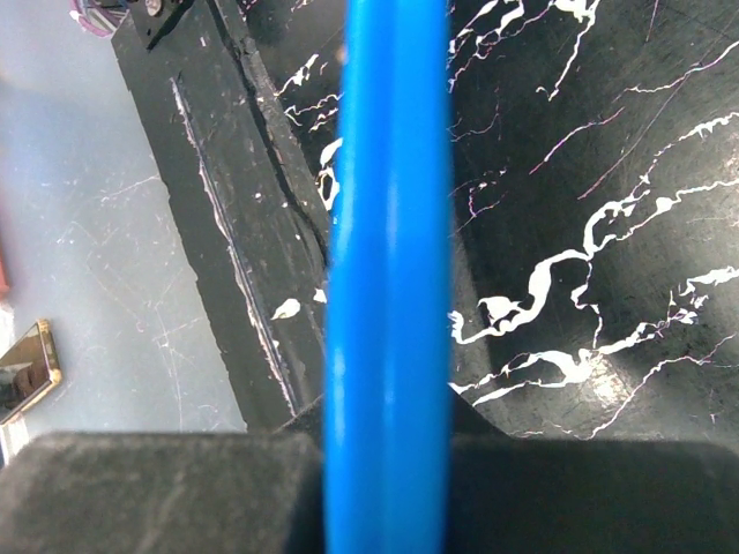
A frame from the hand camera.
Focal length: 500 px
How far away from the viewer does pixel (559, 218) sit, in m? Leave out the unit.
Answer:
0.255
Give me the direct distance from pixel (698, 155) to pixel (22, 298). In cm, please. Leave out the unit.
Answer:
71.4
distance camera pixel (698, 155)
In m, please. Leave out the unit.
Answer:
0.218
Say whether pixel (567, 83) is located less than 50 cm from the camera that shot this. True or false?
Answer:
true
